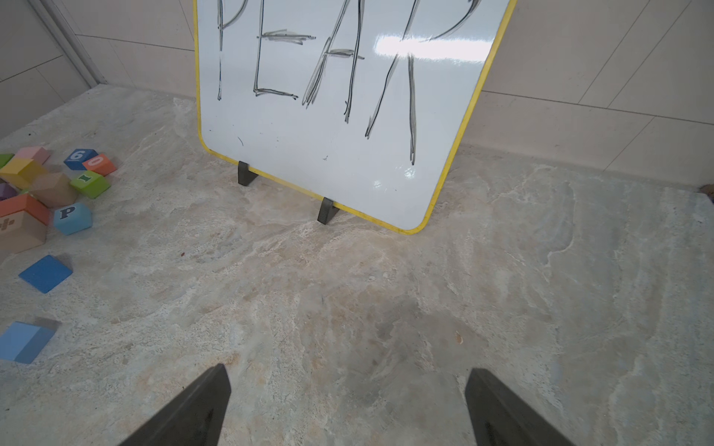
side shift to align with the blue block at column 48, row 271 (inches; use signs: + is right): -13.2
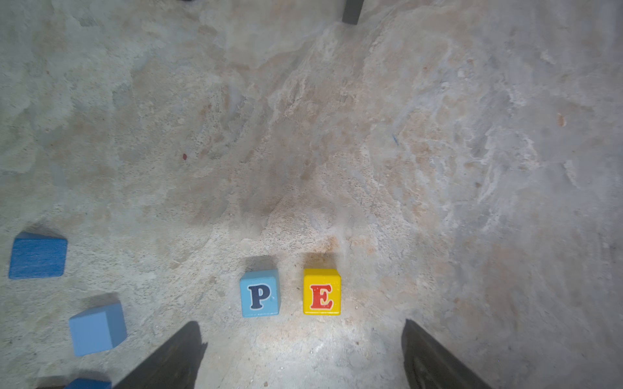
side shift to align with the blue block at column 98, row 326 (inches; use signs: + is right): -6.3
